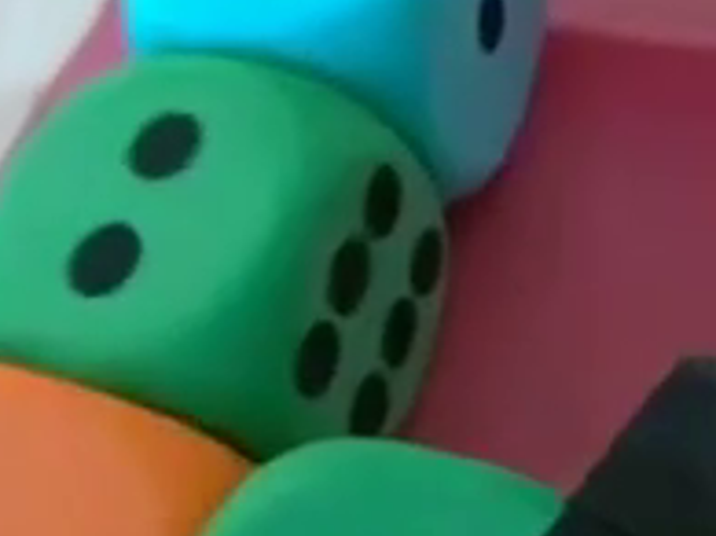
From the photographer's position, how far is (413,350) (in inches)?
11.38

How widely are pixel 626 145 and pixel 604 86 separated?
2.2cm

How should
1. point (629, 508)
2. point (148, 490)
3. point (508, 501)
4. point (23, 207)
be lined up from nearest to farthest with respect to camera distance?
point (629, 508)
point (508, 501)
point (148, 490)
point (23, 207)

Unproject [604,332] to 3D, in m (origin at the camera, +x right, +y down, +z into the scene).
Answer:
(0.062, 0.016, 0.294)

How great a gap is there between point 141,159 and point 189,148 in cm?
1.1

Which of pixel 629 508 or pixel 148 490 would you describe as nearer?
pixel 629 508

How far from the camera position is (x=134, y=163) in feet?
0.868

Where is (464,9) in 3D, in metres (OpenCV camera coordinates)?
(0.026, -0.062, 0.283)

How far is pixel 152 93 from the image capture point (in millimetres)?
272

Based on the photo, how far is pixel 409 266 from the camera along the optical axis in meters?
0.283

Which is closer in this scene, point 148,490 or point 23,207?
point 148,490

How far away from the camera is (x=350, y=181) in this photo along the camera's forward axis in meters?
0.257

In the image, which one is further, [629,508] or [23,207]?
[23,207]

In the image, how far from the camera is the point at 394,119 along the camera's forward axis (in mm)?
275

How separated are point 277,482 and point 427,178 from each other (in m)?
0.096

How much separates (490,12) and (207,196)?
8.9 cm

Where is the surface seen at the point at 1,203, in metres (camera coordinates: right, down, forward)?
(-0.073, -0.014, 0.273)

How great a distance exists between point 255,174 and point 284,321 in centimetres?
3.1

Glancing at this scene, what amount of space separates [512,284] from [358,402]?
0.062 m

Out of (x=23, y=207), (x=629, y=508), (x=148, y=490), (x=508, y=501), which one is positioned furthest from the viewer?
(x=23, y=207)

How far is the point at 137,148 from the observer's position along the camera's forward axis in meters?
0.266

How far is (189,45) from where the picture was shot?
0.282 m

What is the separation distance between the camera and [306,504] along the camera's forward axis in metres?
0.209
